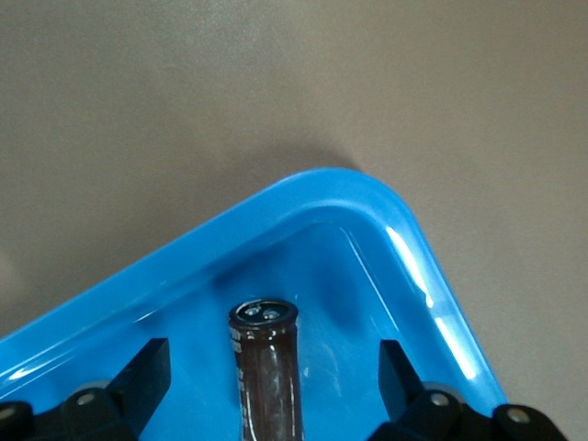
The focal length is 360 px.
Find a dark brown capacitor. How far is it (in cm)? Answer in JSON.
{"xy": [265, 377], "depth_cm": 13.7}
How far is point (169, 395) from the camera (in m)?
0.169
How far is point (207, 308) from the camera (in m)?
0.162
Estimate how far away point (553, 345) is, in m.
0.170
